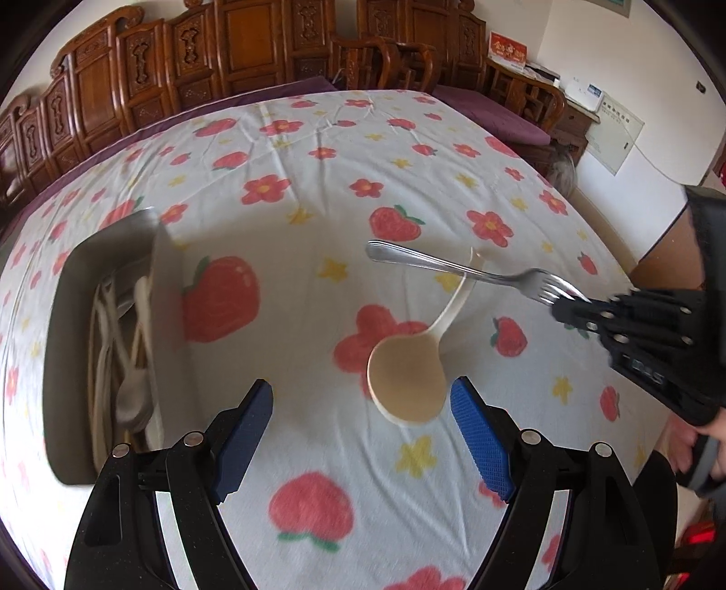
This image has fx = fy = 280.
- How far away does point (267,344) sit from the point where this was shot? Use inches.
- About 7.2 in.
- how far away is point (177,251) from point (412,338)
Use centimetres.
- Just about 20.9 cm.
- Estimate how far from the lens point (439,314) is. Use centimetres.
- Point (439,314) sits about 20.6 cm away.
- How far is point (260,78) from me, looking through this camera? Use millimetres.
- I'd say 777 mm.
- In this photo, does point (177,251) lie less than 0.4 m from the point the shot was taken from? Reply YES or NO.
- YES.
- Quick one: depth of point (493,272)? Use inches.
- Roughly 9.1 in from the viewpoint.
